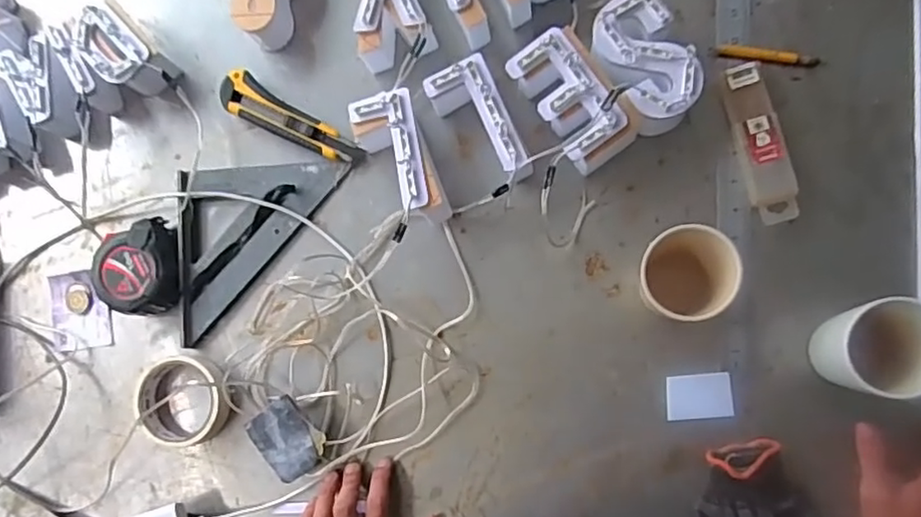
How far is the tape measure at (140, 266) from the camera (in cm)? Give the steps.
Opposite edges: (142, 219), (142, 315)
Physical span parallel to the image plane ≈ 9.6 cm
Apparent span = 315 - 219 = 96 px
Focal length ≈ 630 px
Depth = focal length * physical span / apparent span = 630 * 9.6 / 96 = 63.0 cm
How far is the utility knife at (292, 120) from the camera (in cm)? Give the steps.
Opposite edges: (223, 79), (352, 164)
Physical span parallel to the image plane ≈ 15.2 cm
Apparent span = sqrt((352 - 223)^2 + (164 - 79)^2) = 154 px
Depth = focal length * physical span / apparent span = 630 * 15.2 / 154 = 62.2 cm
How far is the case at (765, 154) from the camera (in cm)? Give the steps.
Opposite edges: (736, 64), (781, 222)
Physical span parallel to the image plane ≈ 14.3 cm
Apparent span = sqrt((781 - 736)^2 + (222 - 64)^2) = 164 px
Depth = focal length * physical span / apparent span = 630 * 14.3 / 164 = 54.9 cm
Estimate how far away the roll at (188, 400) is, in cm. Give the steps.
Opposite edges: (134, 401), (231, 402)
Physical span parallel to the image plane ≈ 9.5 cm
Apparent span = sqrt((231 - 134)^2 + (402 - 401)^2) = 97 px
Depth = focal length * physical span / apparent span = 630 * 9.5 / 97 = 61.7 cm
